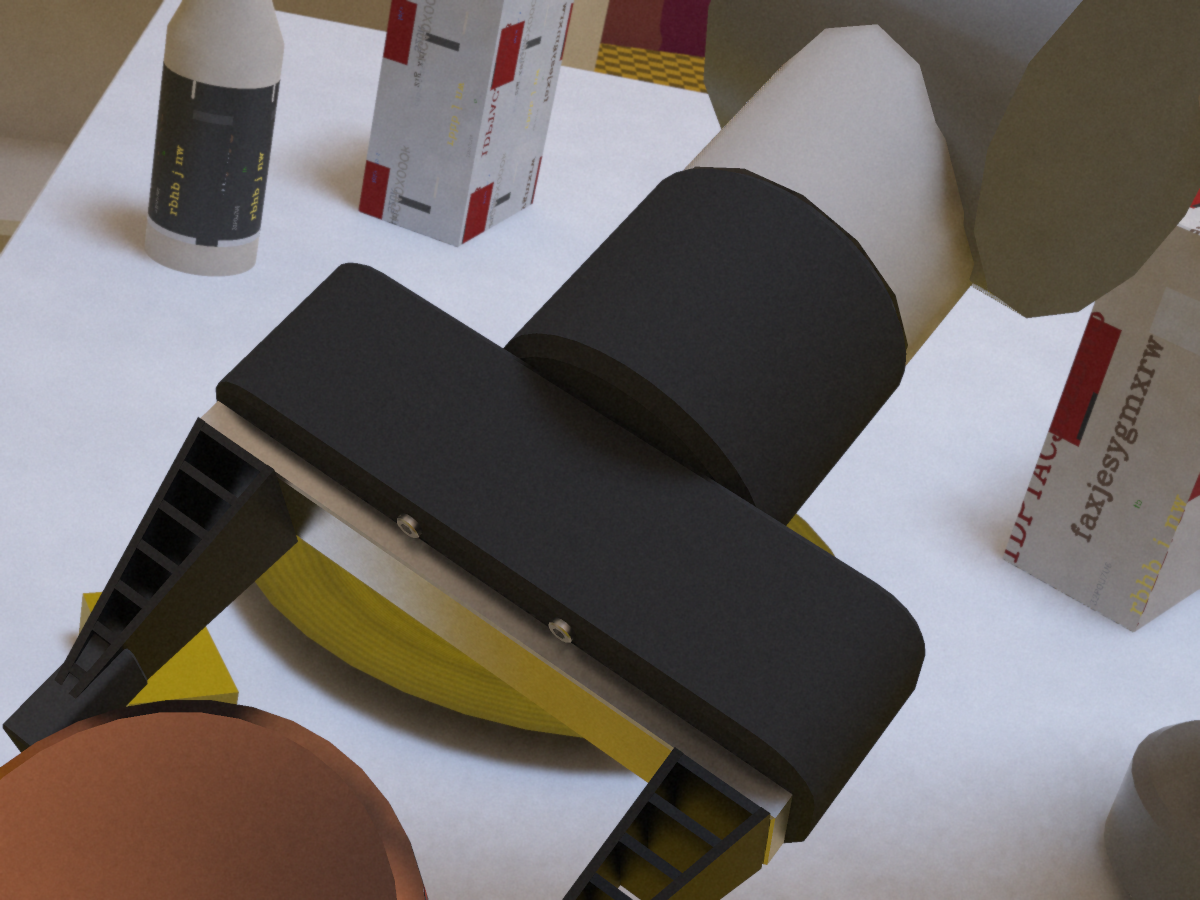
<question>What's the additional depth of point 19,150 compared with point 1109,867?</question>
<answer>1328 millimeters</answer>
<question>What's the additional depth of point 1185,619 compared with point 360,759?</question>
<answer>192 millimeters</answer>
<question>What's the additional depth of point 1161,484 compared with point 419,896?</question>
<answer>424 millimeters</answer>
